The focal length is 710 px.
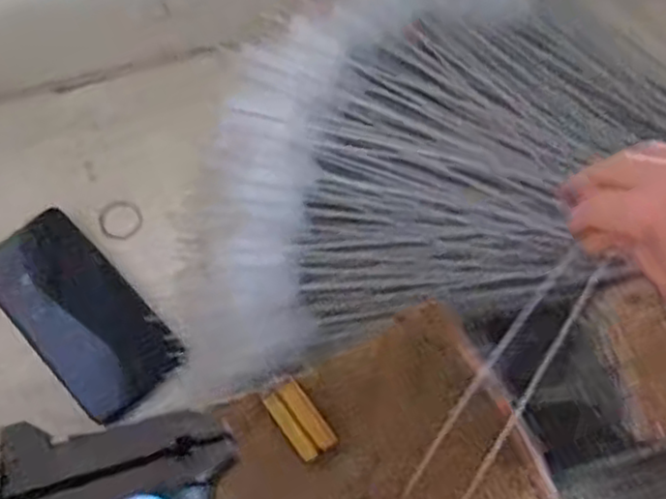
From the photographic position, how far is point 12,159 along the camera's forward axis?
56.0 centimetres

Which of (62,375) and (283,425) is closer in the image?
(283,425)

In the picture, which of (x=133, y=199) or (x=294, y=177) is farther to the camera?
(x=133, y=199)

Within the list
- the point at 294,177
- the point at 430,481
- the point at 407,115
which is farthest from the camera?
the point at 407,115

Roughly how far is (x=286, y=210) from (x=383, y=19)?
175 mm

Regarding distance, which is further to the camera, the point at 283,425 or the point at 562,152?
the point at 562,152

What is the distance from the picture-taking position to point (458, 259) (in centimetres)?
47.1

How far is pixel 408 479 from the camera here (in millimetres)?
413

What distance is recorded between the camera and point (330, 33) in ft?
1.655

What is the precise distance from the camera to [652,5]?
60.5cm

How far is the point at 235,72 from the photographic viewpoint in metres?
0.476

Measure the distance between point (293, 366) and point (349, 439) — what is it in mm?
55

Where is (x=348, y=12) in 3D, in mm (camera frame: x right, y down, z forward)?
(11, -172, 514)

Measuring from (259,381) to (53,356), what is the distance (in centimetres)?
16.2

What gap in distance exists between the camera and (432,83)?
52.5 cm

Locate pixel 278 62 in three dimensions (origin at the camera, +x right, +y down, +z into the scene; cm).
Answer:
(-3.7, -12.8, 48.3)

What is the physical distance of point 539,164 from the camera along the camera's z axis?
51.2 centimetres

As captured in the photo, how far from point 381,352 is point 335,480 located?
3.17 inches

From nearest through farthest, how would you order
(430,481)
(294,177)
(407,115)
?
(430,481)
(294,177)
(407,115)

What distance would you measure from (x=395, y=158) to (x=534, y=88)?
13.8 cm

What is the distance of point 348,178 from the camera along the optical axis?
474mm

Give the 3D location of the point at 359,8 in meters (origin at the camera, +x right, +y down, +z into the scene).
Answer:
(0.019, -0.176, 0.518)

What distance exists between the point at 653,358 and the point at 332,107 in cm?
26.3
